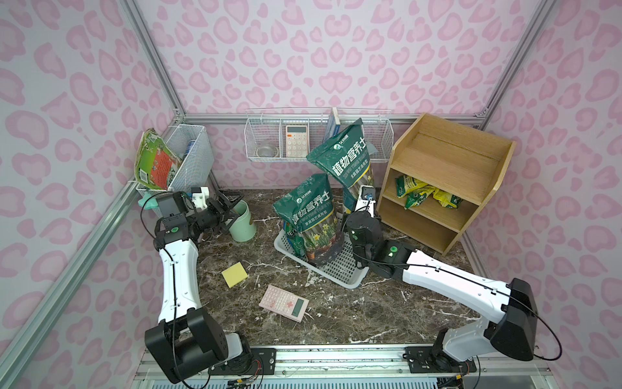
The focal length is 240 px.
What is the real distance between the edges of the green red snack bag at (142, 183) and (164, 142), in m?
0.16
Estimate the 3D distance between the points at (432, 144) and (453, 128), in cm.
8.5
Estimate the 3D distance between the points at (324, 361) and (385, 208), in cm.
66.9
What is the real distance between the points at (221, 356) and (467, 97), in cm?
112.9
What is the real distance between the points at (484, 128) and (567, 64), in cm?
32.0
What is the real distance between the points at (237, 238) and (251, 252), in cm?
9.5
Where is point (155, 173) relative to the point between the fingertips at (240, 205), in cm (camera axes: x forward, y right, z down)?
-1.6, -25.5, -9.7
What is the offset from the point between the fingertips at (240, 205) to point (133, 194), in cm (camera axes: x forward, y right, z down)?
-8.0, -27.5, -2.9
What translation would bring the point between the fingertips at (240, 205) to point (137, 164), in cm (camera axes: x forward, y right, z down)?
-9.9, -25.0, -11.0
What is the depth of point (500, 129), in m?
0.92
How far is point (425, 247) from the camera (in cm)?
100.4
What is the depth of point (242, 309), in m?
0.86
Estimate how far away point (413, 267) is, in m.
0.50
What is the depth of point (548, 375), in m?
0.73
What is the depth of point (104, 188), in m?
0.64
